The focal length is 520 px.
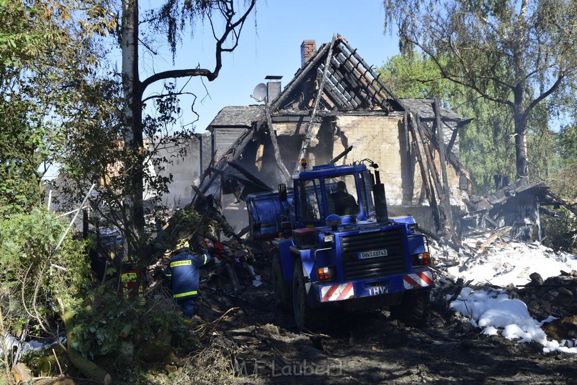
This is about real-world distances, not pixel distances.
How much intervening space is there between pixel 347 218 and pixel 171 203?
26247 mm

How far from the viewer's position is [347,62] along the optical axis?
22.3m

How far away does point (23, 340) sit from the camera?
656 centimetres

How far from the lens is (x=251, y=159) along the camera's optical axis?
75.8 ft

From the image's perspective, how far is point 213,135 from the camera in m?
27.5

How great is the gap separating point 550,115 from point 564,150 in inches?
112

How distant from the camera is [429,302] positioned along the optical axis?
27.1 ft

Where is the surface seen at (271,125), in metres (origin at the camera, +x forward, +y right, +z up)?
(19.78, -0.63, 2.52)

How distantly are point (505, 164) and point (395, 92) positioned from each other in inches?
527

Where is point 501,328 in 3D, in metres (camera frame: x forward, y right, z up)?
(7.67, 3.12, -2.00)

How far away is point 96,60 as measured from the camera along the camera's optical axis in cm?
1080

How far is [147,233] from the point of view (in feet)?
27.8

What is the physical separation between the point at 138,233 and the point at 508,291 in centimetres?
644

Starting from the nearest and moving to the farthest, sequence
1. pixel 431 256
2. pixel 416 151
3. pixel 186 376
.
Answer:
pixel 186 376 < pixel 431 256 < pixel 416 151

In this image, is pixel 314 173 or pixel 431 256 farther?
pixel 431 256

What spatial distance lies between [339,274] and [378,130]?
15190 millimetres

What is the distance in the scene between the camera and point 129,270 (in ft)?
29.4

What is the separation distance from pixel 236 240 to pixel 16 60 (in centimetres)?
840

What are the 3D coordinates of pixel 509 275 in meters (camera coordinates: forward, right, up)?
(11.68, 4.94, -1.85)

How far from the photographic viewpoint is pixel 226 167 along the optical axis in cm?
1980

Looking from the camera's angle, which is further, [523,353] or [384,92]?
[384,92]

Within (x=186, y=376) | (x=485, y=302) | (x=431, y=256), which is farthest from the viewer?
(x=431, y=256)

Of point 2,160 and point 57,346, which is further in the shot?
point 2,160
